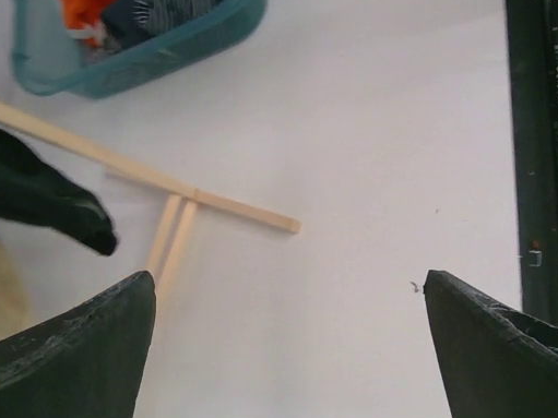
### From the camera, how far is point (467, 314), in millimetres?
110

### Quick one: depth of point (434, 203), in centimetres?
44.2

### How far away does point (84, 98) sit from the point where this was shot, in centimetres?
67.5

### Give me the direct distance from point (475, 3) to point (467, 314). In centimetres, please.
45.4

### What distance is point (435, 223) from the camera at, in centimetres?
43.7

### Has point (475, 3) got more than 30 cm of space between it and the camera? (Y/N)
Y.

